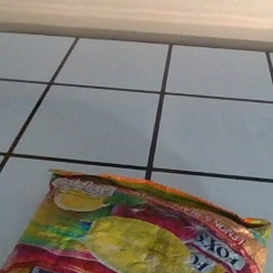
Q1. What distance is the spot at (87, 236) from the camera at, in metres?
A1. Approximately 0.222 metres

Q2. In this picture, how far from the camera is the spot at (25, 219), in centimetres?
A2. Approximately 26.9 centimetres

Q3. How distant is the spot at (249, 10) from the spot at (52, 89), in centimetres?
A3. Approximately 22.5 centimetres

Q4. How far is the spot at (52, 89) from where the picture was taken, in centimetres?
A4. Approximately 39.1 centimetres

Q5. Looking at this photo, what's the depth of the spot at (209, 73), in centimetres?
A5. Approximately 41.6 centimetres

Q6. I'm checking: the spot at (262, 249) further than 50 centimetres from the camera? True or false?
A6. False

